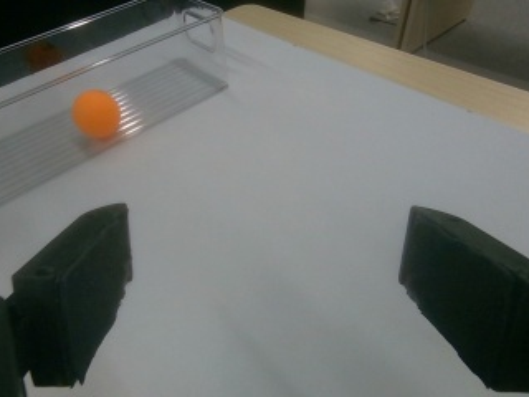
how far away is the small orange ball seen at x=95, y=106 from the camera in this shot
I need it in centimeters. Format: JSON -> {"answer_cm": 29.3}
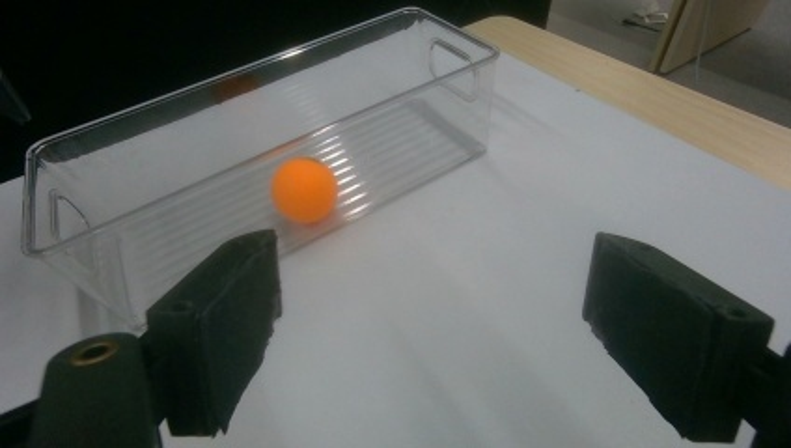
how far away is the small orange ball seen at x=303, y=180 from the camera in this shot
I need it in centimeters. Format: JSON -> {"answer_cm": 22.3}
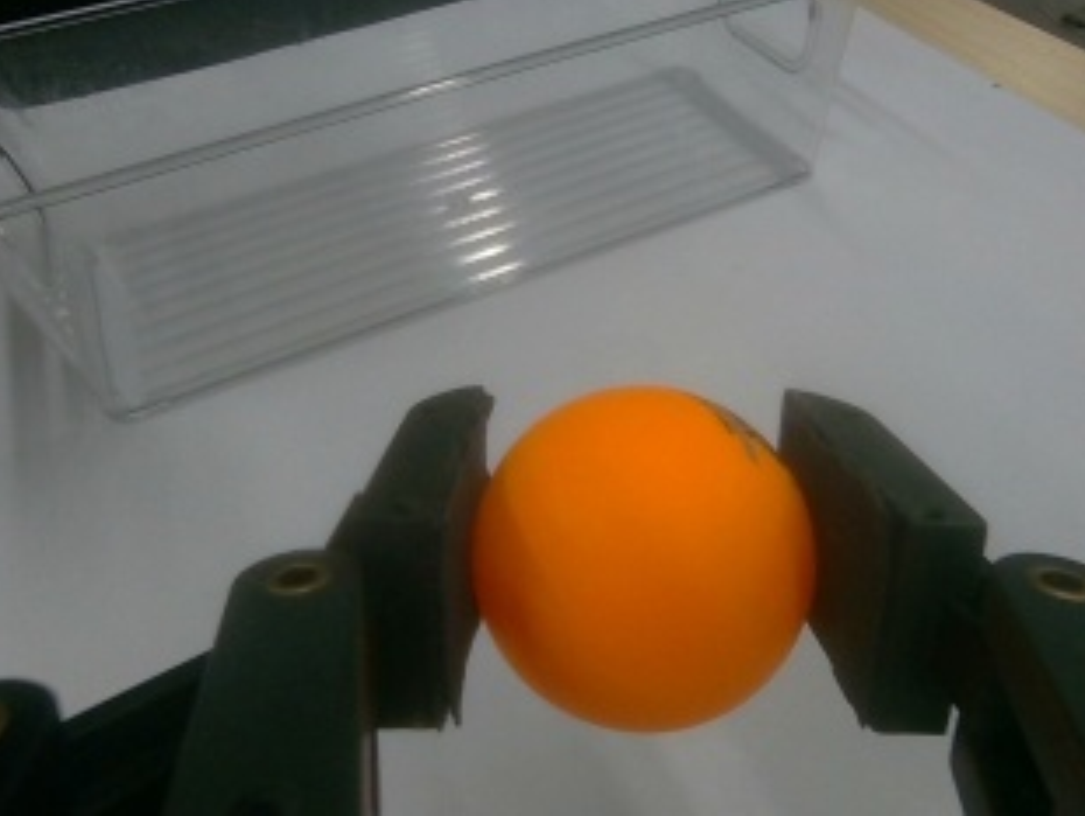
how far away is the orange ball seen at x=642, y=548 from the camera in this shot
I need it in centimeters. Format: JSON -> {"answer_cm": 7.5}
